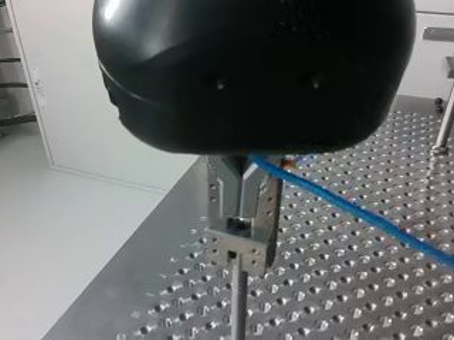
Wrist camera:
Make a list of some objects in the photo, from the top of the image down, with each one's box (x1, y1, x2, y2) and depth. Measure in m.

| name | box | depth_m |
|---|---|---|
| white cabinet | [9, 0, 196, 191] | 1.591 |
| metal cylinder | [231, 255, 248, 340] | 0.214 |

